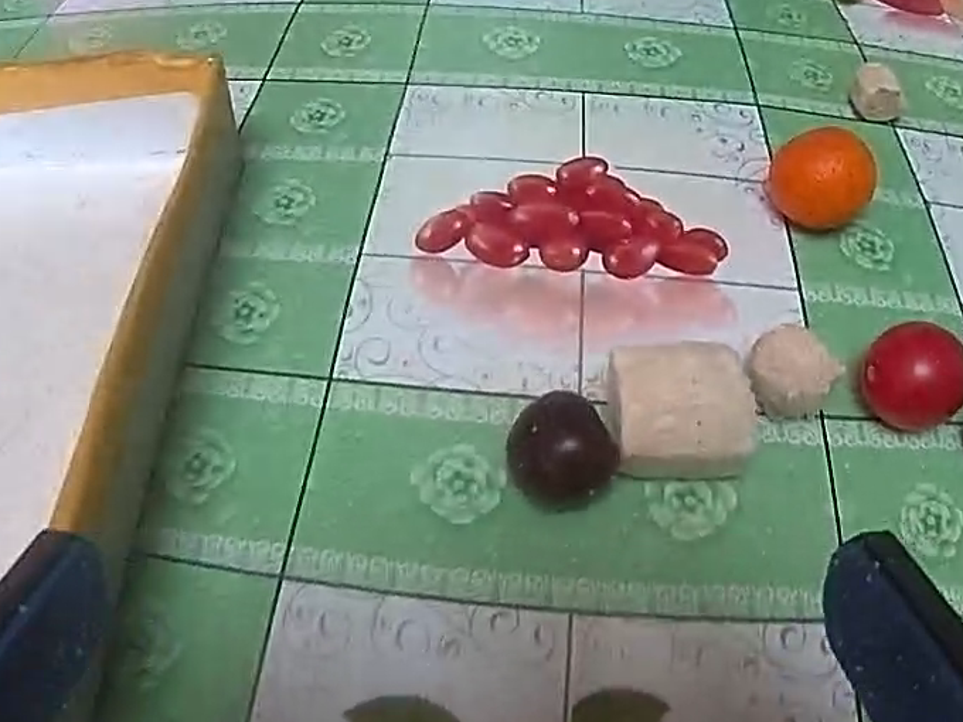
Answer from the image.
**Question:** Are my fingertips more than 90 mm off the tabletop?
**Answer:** Nope

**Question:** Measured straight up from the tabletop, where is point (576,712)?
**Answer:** 0 mm

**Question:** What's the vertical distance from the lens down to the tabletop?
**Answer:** 189 mm

